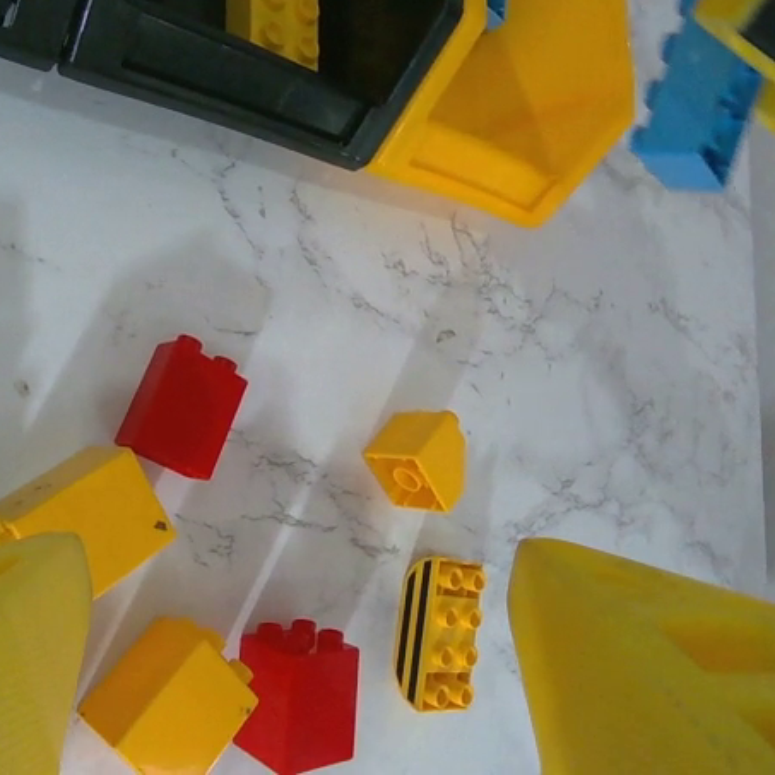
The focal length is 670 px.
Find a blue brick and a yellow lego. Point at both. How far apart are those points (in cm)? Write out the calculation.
Blue brick: at (700, 103), depth ≈ 20.3 cm
Yellow lego: at (171, 705), depth ≈ 19.6 cm
Gap in the image plane ≈ 24.1 cm
Depth gap = 20.3 − 19.6 = 0.7 cm
Total distance = √(gap in the image plane² + depth gap²) = √(24.1² + 0.7²) = 24.1 cm
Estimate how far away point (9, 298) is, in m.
0.21
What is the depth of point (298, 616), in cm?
26.5
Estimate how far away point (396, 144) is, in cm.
25.9
